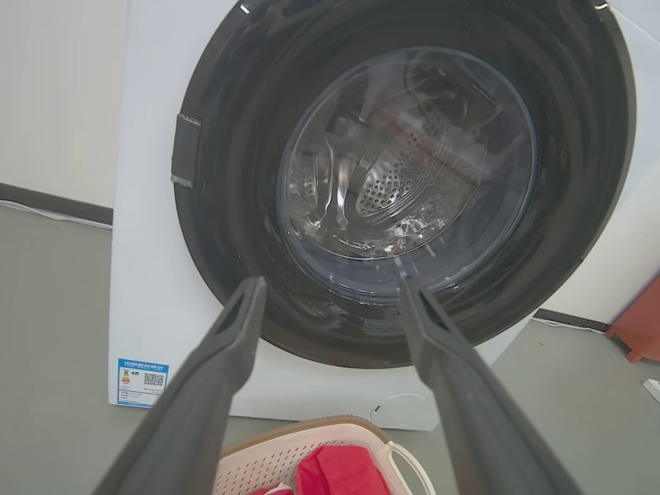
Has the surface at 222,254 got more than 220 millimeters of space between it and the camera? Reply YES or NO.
YES
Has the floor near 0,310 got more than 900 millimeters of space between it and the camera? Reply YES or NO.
NO
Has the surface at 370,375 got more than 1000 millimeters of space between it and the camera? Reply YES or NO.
NO
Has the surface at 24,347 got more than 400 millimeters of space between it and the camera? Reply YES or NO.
YES
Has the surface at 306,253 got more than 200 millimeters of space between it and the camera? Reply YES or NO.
YES
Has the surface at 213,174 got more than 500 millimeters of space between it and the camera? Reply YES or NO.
NO
